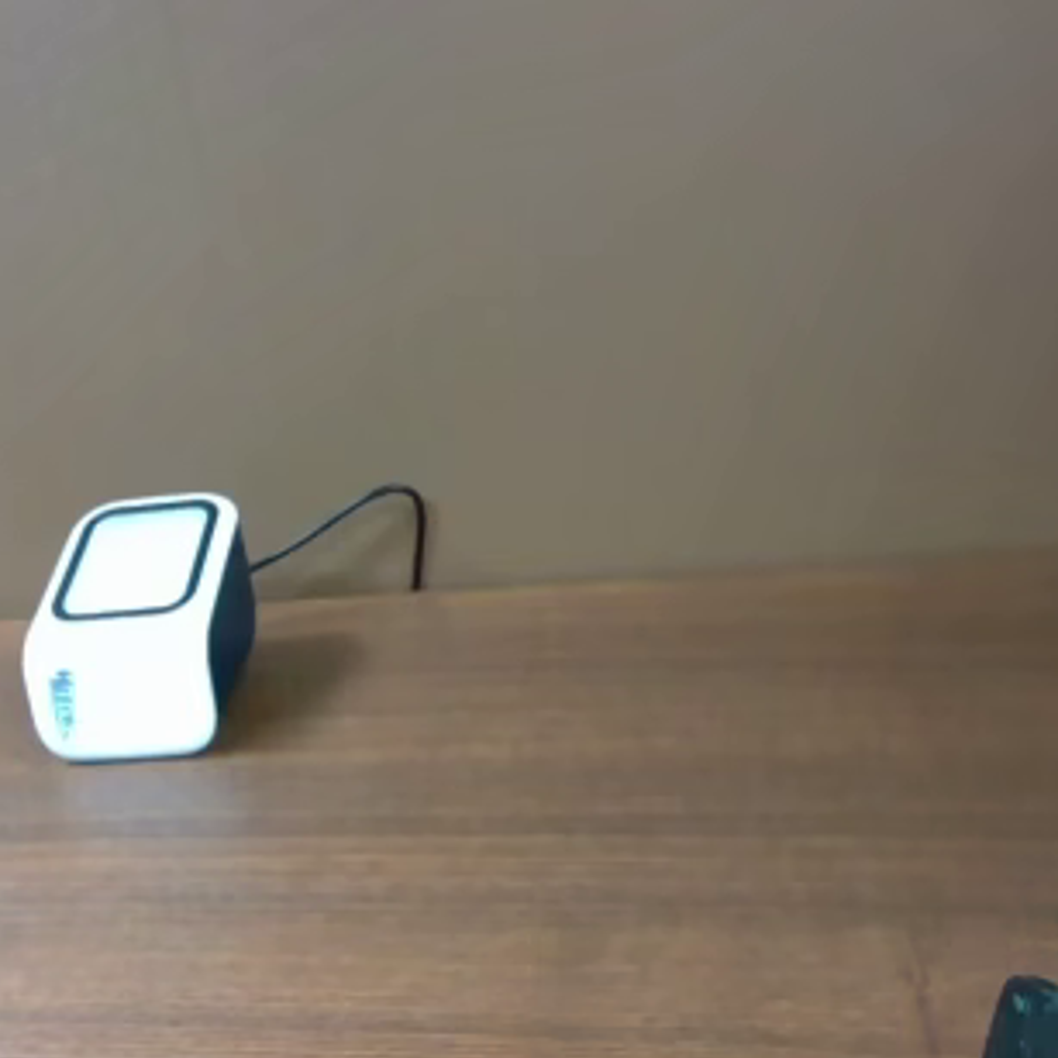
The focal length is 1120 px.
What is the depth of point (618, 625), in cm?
57.4
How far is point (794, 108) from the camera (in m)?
0.51
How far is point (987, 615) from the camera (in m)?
0.53
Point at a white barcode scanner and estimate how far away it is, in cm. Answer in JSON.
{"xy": [146, 622], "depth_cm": 50.3}
